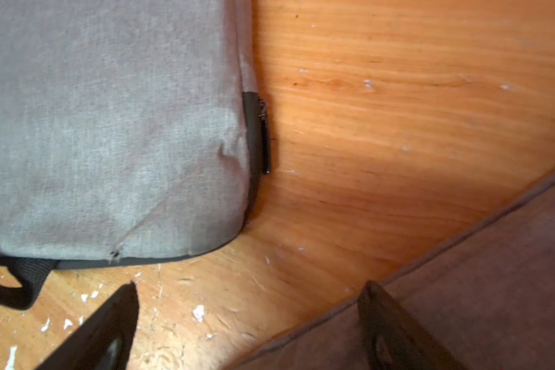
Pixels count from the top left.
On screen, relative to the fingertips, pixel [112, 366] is lower.
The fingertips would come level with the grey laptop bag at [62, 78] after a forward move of 3.3 inches.
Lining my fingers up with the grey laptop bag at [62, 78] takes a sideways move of 4.2 inches left.
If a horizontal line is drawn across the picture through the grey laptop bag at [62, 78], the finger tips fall below it.
